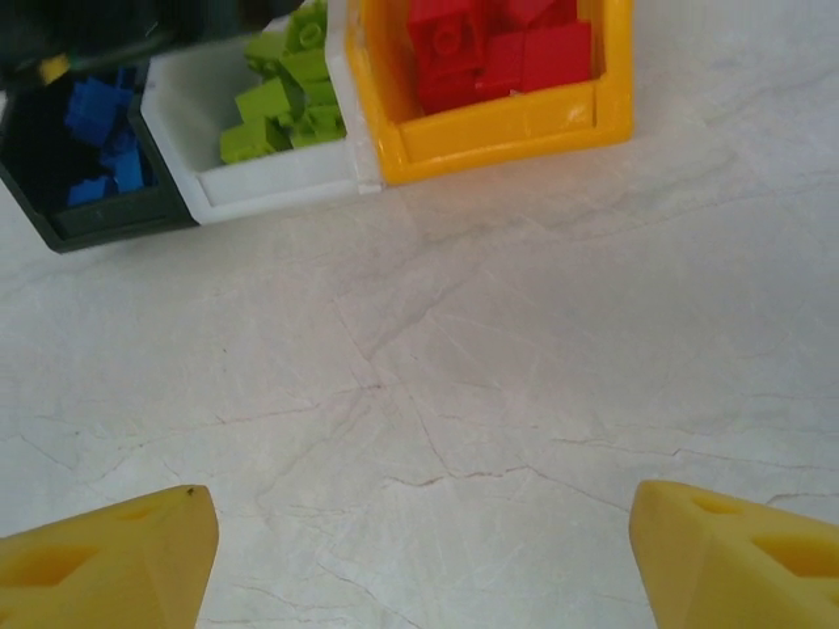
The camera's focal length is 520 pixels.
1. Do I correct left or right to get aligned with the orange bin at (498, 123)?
Right
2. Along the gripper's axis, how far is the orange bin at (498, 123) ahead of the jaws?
18.3 cm
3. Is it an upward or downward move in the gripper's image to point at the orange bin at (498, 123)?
Up
